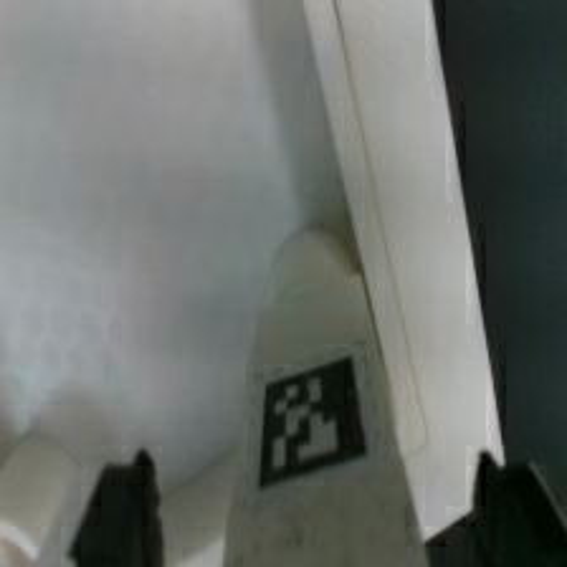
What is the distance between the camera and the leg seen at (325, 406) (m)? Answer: Roughly 0.085 m
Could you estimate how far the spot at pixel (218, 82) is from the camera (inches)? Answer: Roughly 4.9 in
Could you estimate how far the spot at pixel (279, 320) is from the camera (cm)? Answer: Roughly 9.7 cm
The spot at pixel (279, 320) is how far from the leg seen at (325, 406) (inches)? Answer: Roughly 0.7 in
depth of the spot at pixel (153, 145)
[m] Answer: Roughly 0.130 m
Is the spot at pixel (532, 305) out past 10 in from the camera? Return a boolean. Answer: False
